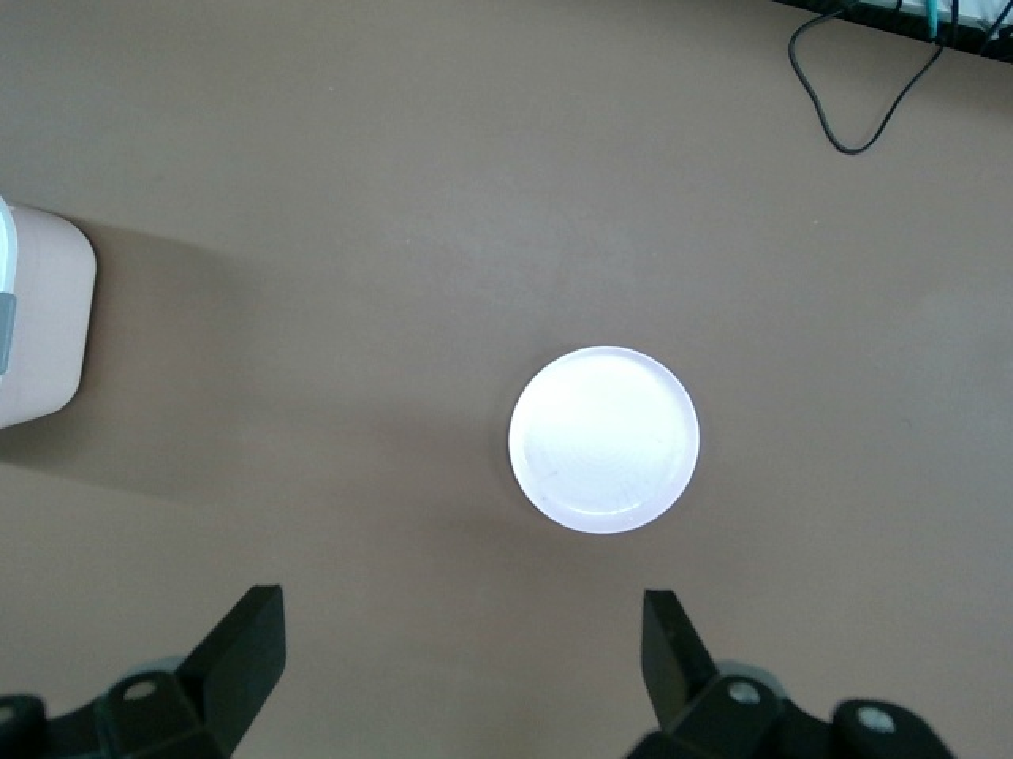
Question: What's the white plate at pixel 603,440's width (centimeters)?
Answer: 18.6cm

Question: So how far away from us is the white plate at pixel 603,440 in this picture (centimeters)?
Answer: 60.6cm

